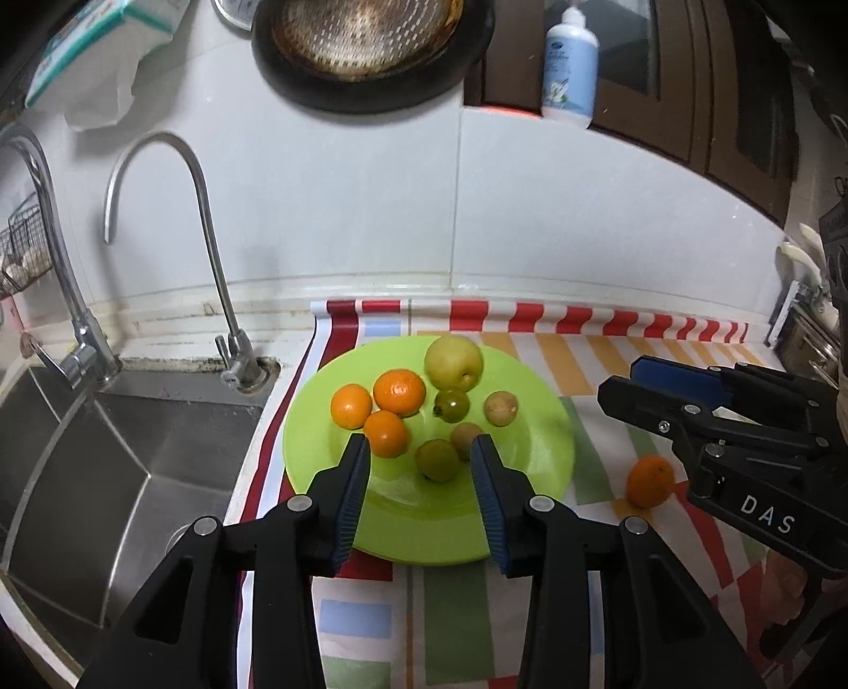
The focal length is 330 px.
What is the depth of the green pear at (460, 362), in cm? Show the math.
Real size ≈ 4.9 cm
Edge pixels: (425, 359), (482, 365)
Size in the image = √((482 − 425)² + (365 − 359)²) = 57 px
Depth = focal length × real size ÷ size in the image = 330 × 4.9 ÷ 57 = 28.4 cm
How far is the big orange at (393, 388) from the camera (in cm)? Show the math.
Real size ≈ 4.0 cm
Edge pixels: (375, 382), (423, 400)
Size in the image = √((423 − 375)² + (400 − 382)²) = 51 px
Depth = focal length × real size ÷ size in the image = 330 × 4.0 ÷ 51 = 25.9 cm
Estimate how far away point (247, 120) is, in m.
0.230
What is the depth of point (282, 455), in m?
0.226
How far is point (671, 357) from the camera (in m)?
0.344
